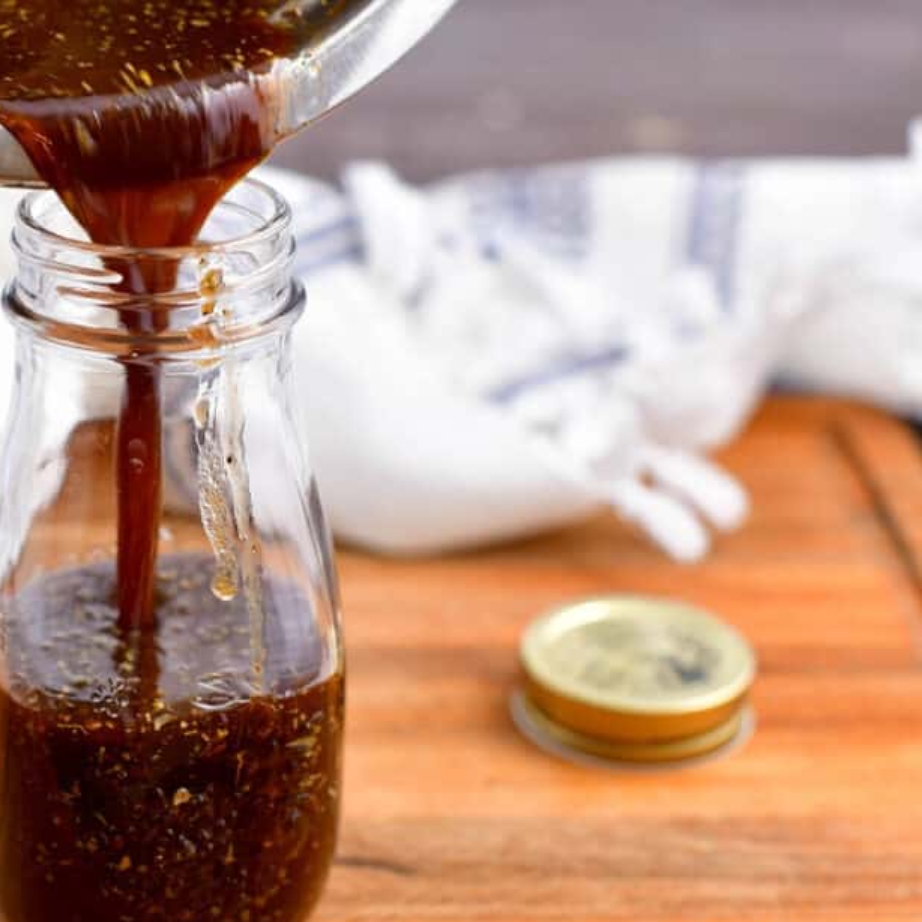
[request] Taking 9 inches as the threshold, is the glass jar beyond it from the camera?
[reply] yep
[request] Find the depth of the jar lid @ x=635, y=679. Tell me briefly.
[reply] Its depth is about 26.2 inches.
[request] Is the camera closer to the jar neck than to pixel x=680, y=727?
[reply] yep
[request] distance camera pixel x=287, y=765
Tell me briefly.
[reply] Its depth is about 22.3 inches.
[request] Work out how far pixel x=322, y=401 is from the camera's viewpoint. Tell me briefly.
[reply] 29.0 inches or so.
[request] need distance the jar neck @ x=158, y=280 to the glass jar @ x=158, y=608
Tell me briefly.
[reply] ~2.5 inches
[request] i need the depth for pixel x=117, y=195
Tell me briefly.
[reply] I'd estimate 21.2 inches.
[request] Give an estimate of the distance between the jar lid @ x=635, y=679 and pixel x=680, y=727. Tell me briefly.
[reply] My estimate is 0.7 inches.
